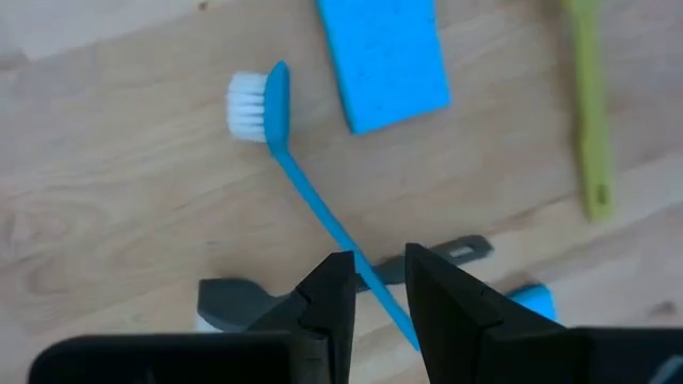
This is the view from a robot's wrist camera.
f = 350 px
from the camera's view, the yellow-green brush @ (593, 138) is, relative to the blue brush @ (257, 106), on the right.
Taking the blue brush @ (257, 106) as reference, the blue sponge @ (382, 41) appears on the right side in the photo.
